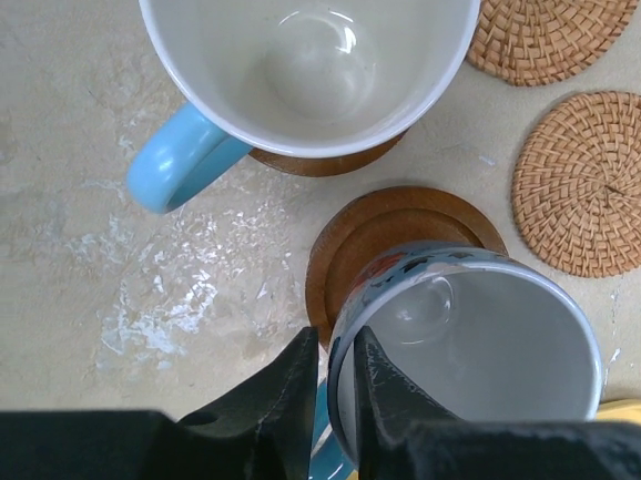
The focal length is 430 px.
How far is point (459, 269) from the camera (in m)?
0.12
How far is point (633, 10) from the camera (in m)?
0.21
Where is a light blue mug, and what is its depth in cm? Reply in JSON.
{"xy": [499, 348], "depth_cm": 17.8}
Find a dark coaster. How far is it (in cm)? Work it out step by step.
Location: (377, 221)
Edges: (305, 293), (471, 205)
Size in pixels = sqrt((471 - 305)^2 + (293 - 205)^2) = 188 px
Physical size ≈ 9.6 cm
Depth = focal length * physical size / size in pixels = 430 * 9.6 / 188 = 22.0 cm
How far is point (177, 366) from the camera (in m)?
0.24
